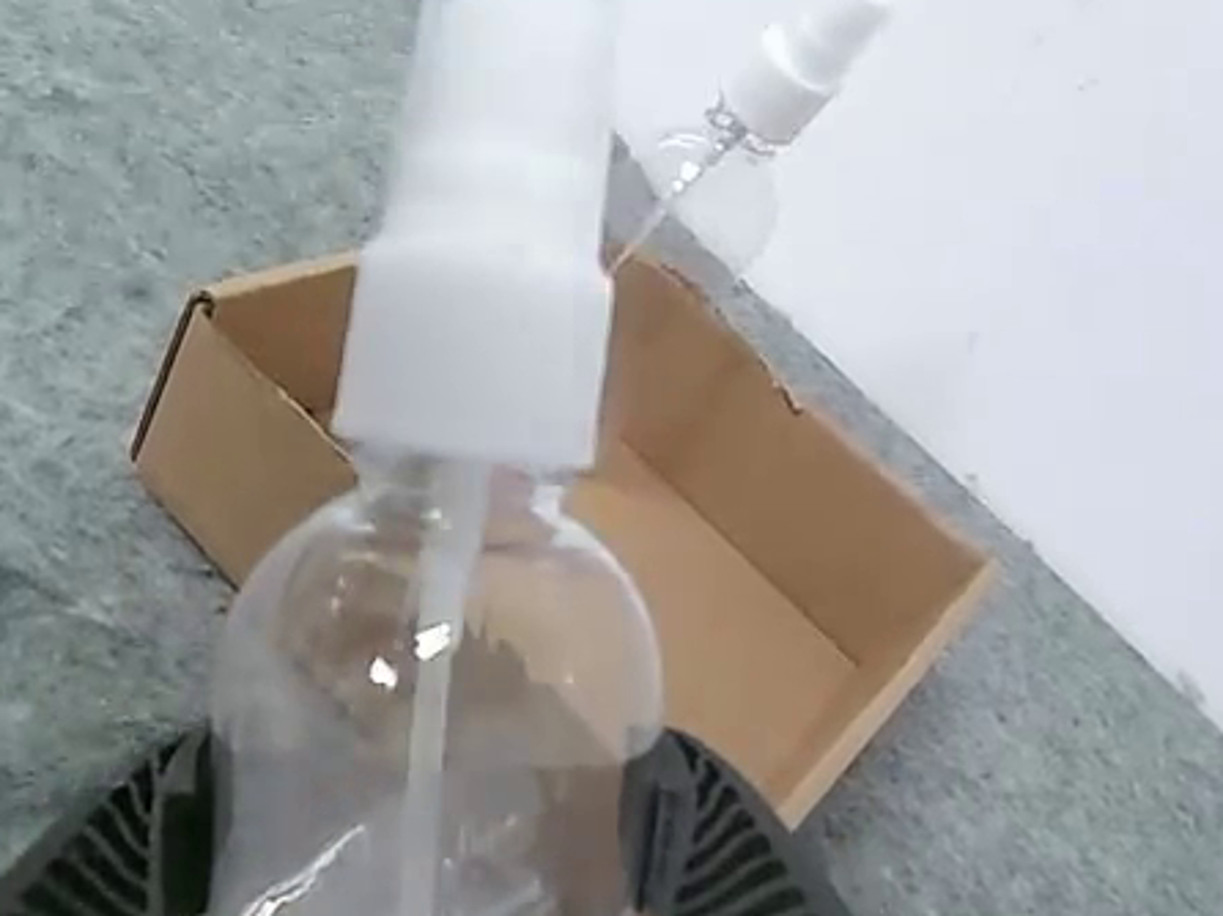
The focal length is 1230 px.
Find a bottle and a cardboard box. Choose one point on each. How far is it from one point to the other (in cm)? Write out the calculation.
Bottle: at (437, 659), depth ≈ 11.7 cm
Cardboard box: at (804, 588), depth ≈ 36.5 cm
Offset in the image plane ≈ 10.3 cm
Depth offset = 36.5 - 11.7 = 24.8 cm
Total distance = √(offset in the image plane² + depth offset²) = √(10.3² + 24.8²) = 26.9 cm
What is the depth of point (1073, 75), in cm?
41.9
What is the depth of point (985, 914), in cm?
32.3
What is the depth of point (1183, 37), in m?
0.396
